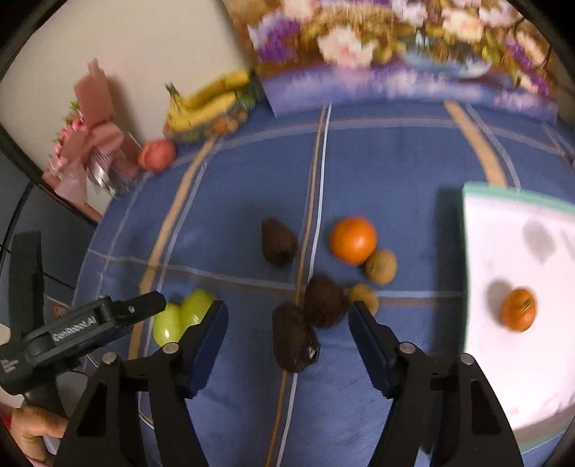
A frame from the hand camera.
Query: I'm wondering how far the avocado at (295, 337) is from the surface at (284, 118).
Result: 0.332 metres.
Query: What's the distance to the surface at (171, 363) from the camera position?
Result: 0.063 metres.
Query: Give an estimate of the distance between the surface at (254, 110) and the surface at (145, 154).
Result: 0.255 metres.
Query: For my depth test, please say which of the surface at (254, 110) and the avocado at (295, 337) is the farther object.
Result: The surface at (254, 110).
Query: How do the surface at (284, 118) and the surface at (314, 287) compare, which is closer to the camera?
Result: The surface at (314, 287).
